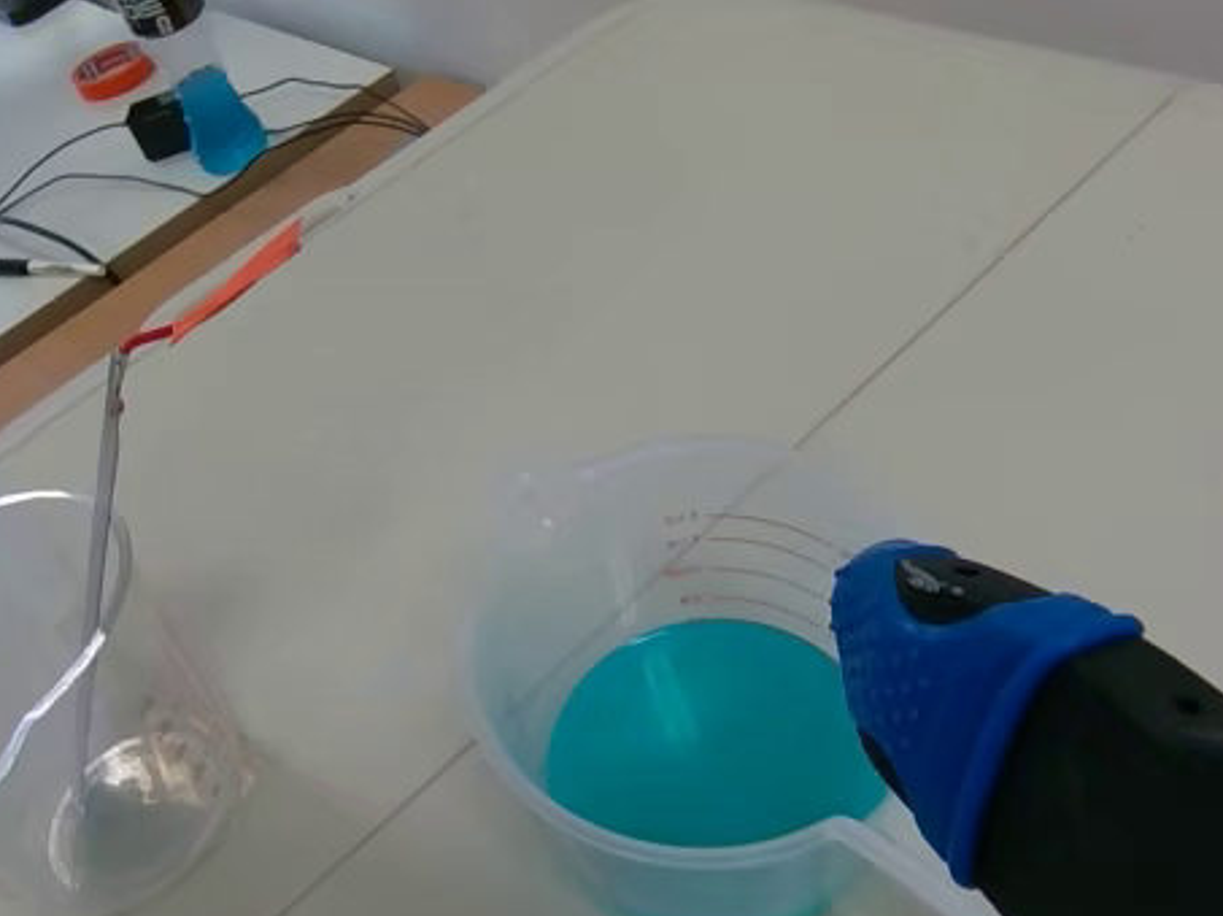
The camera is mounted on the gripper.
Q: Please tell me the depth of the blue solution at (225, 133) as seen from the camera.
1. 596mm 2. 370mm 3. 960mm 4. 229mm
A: 3
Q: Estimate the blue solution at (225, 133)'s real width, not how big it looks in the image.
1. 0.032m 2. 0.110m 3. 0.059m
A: 3
